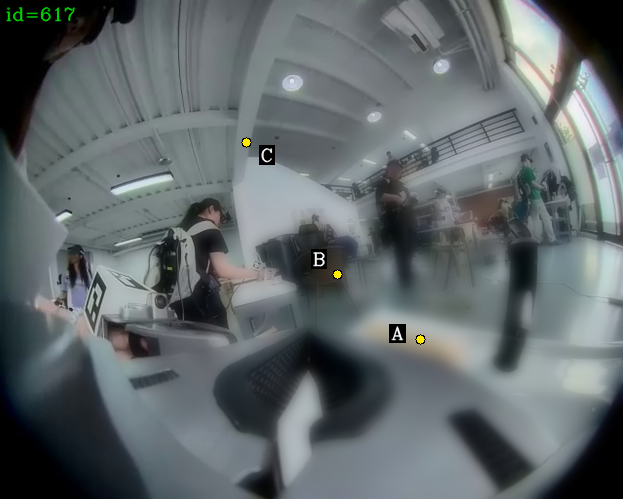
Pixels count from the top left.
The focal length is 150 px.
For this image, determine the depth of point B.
1.28 meters.
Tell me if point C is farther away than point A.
Yes.
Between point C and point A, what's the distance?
2.44 meters.
